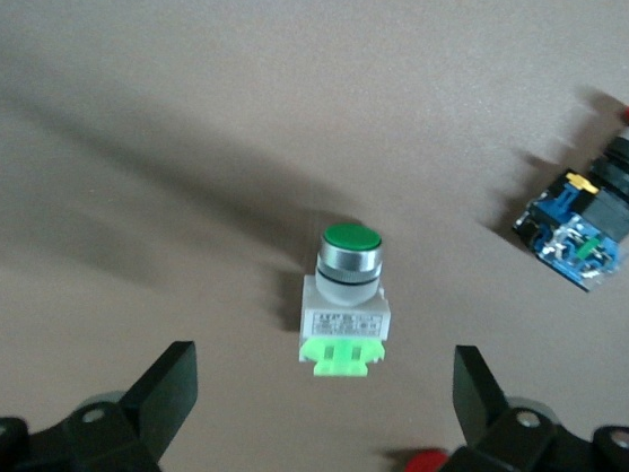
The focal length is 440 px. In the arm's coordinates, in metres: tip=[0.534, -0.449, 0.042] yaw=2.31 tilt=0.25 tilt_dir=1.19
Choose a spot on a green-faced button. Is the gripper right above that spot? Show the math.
Green-faced button: at (344, 297)
Spot straight below the gripper: (323, 339)
Offset right in the image ≈ 0.010 m
Offset up in the image ≈ 0.018 m
Image right, in the arm's axes = (cos(yaw), sin(yaw)) = (cos(2.31), sin(2.31)) = (-0.674, 0.739)
Image up, in the arm's axes = (-sin(yaw), cos(yaw)) = (-0.739, -0.674)
Move = offset right * image right + offset up * image up = 0.010 * (-0.674, 0.739) + 0.018 * (-0.739, -0.674) = (-0.020, -0.005) m
Goal = tip + move = (0.534, -0.449) + (-0.020, -0.005) = (0.514, -0.454) m
Length of the move = sqrt((-0.020)^2 + (-0.005)^2) = 0.021 m
Lined up (within 0.02 m)? 0.021 >= 0.02, so no
